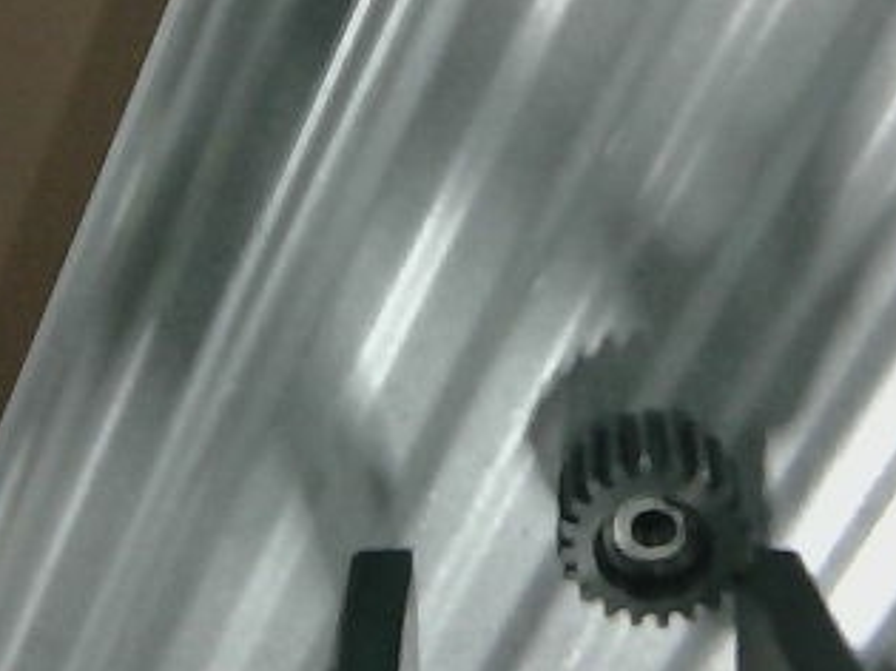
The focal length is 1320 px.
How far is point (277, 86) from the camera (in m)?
0.143
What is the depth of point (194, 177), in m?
0.145
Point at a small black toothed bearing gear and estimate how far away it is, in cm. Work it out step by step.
Pixel: (652, 507)
Opposite edges: (654, 410), (654, 618)
Size in the image = 618 - 410 = 208 px
Real size ~ 2.3 cm
Depth = focal length * real size / size in the image = 1320 * 2.3 / 208 = 14.6 cm
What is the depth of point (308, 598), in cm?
16.1
